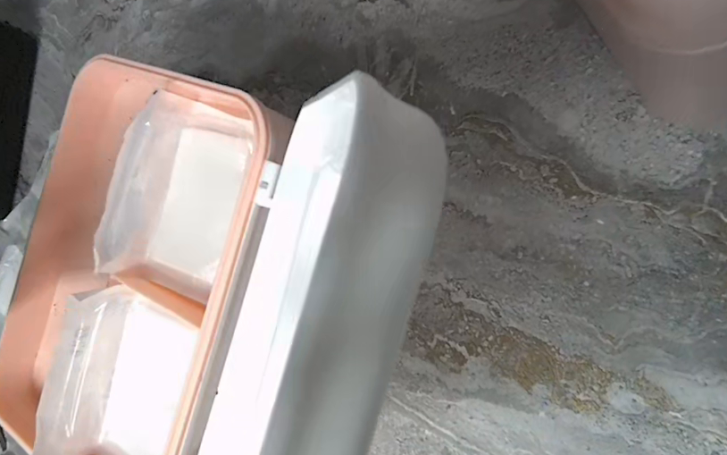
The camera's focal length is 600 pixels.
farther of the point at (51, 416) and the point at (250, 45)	the point at (250, 45)
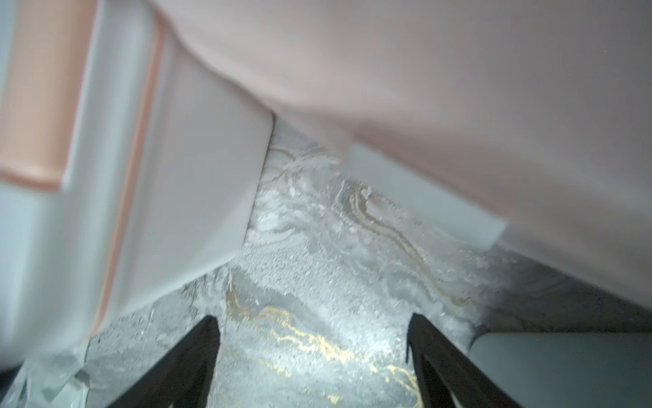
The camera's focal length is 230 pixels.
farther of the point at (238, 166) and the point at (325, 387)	the point at (325, 387)
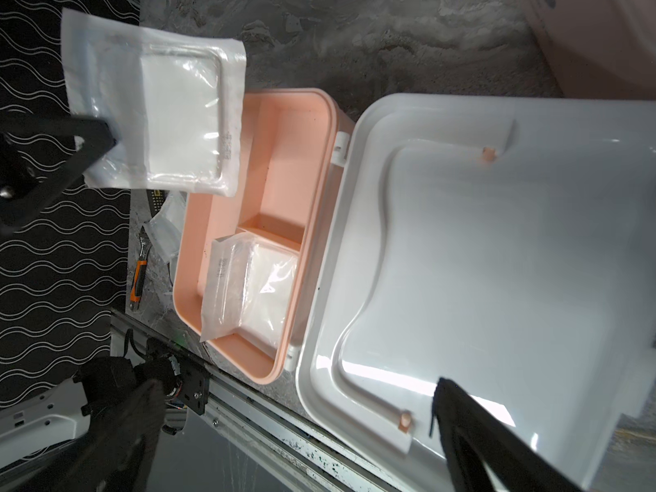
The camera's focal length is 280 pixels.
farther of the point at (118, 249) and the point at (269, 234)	the point at (118, 249)
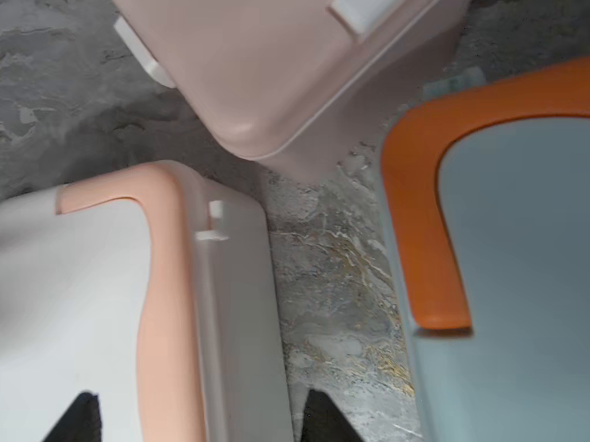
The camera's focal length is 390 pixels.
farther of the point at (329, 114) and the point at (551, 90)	the point at (329, 114)
